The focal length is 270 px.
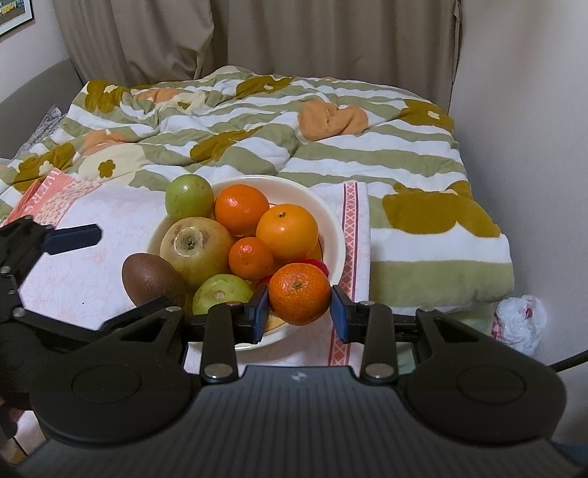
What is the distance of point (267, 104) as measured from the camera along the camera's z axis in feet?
2.972

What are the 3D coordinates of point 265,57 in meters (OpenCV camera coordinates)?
(-0.162, -0.841, 1.182)

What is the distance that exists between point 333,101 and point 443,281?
767 mm

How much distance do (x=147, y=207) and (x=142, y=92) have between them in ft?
3.147

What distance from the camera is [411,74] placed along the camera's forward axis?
1109 mm

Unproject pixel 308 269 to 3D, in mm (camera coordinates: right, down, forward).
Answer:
(5, 22, 137)

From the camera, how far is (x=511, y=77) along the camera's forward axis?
52.6 centimetres

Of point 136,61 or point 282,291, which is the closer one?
point 282,291

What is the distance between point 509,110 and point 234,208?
2.681 feet

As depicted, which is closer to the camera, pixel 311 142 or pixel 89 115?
pixel 311 142

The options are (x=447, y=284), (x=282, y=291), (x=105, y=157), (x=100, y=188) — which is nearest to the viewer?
(x=282, y=291)

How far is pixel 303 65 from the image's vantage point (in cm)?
118.4

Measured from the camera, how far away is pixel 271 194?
31.4 cm

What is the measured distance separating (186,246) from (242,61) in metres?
1.295

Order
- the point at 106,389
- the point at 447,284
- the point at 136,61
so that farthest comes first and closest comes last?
the point at 136,61
the point at 447,284
the point at 106,389

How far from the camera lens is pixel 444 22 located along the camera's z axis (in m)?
0.799

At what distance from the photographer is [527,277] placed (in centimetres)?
50.2

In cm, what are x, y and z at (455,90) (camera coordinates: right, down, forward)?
(68.4, -58.9, 93.7)

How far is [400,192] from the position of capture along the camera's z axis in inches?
20.53

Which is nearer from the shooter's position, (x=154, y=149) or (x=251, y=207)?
(x=251, y=207)

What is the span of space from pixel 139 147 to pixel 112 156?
106 millimetres

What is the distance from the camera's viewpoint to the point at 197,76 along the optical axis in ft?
3.875

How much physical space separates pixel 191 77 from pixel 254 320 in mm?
1489
